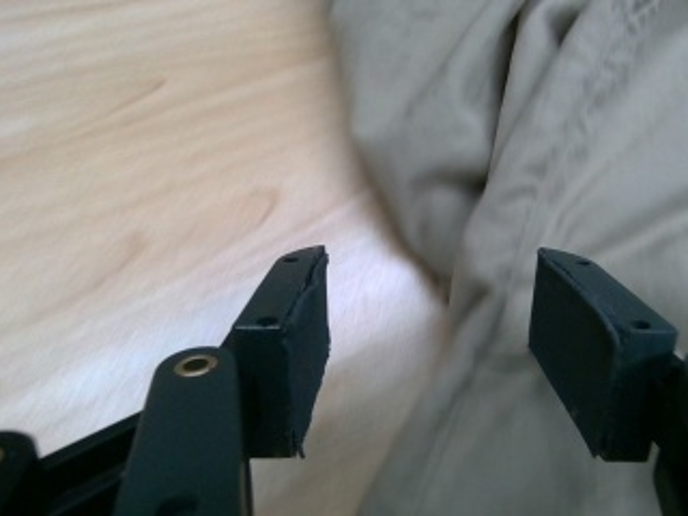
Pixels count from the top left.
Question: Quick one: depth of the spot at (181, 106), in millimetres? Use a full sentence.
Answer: From the viewpoint of this photo, the spot at (181, 106) is 171 mm away.

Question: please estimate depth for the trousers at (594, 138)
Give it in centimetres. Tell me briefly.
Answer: The trousers at (594, 138) sits 15.7 cm from the camera.

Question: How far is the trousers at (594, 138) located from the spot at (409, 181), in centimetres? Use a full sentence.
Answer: A straight line from the trousers at (594, 138) to the spot at (409, 181) would be 7.2 cm long.

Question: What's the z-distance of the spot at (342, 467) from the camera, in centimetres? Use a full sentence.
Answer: The camera sees the spot at (342, 467) at a depth of 11.7 cm.

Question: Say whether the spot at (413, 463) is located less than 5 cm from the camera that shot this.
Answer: No.

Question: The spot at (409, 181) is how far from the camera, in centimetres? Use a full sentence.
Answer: Seen from the camera, the spot at (409, 181) lies at a depth of 14.4 cm.

